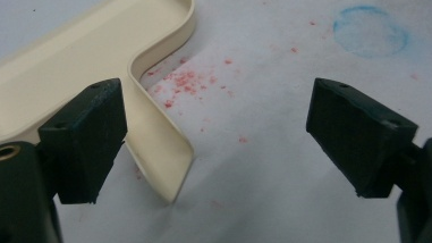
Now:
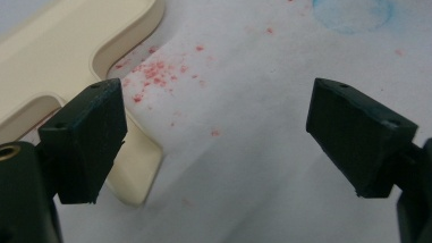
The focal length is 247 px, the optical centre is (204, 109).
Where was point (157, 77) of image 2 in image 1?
[187, 86]
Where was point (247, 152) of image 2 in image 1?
[273, 160]
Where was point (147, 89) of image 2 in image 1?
[178, 96]
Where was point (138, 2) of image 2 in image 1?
[170, 17]
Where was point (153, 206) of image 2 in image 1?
[183, 205]
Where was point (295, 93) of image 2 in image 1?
hidden
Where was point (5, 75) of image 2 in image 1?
[41, 75]
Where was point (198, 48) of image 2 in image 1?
[227, 61]
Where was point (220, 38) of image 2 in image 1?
[247, 53]
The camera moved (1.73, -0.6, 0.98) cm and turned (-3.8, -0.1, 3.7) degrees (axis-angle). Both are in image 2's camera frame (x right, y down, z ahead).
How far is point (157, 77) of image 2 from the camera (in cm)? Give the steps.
Same point in image 1: (187, 86)
Lens distortion: small
With the camera's turn undone = (187, 86) rotated by (3.8, 0.1, -3.7) degrees = (185, 71)
Disparity in x = 185 − 157 = 28 px
Pixels from centre = 185 − 204 = -19 px
Depth = (focal length × move right − pixels from centre × move ahead) ÷ disparity = (247 × 1.73 − (-19) × 0.98) ÷ 28 = (427.31 − (-18.62)) ÷ 28 = 445.93 ÷ 28 = 15.9 cm
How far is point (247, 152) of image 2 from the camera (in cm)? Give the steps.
Same point in image 1: (273, 160)
Lens distortion: small
With the camera's turn undone = (273, 160) rotated by (3.8, 0.1, -3.7) degrees = (275, 139)
Disparity in x = 275 − 247 = 28 px
Pixels from centre = 275 − 204 = 71 px
Depth = (focal length × move right − pixels from centre × move ahead) ÷ disparity = (247 × 1.73 − 71 × 0.98) ÷ 28 = (427.31 − 69.58) ÷ 28 = 357.73 ÷ 28 = 12.8 cm
